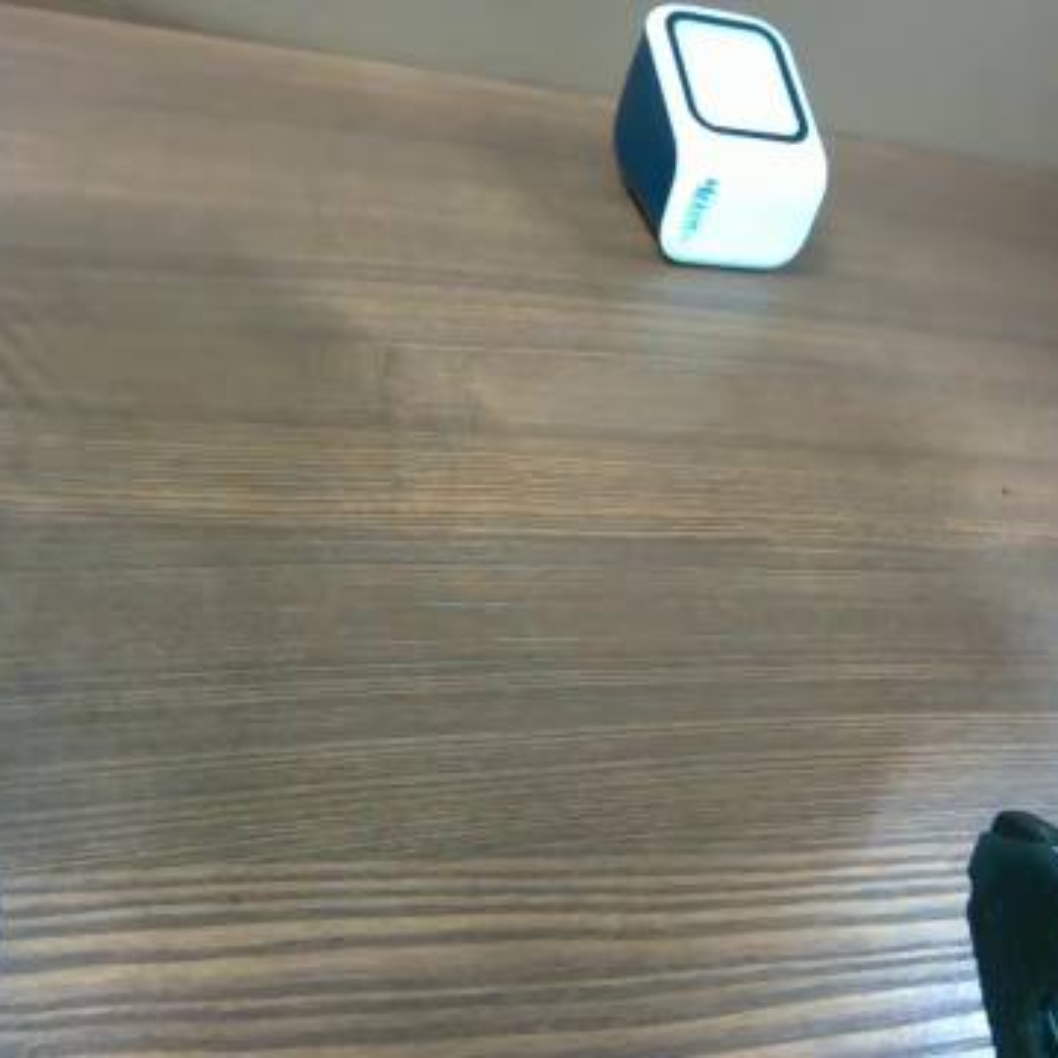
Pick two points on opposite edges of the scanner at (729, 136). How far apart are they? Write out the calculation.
Physical span: about 11.2 cm
Opposite edges: (615, 136), (821, 136)
Span in the image = 821 - 615 = 206 px
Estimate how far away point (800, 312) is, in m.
0.50
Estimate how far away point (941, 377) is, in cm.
49.0
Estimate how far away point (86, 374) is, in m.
0.35
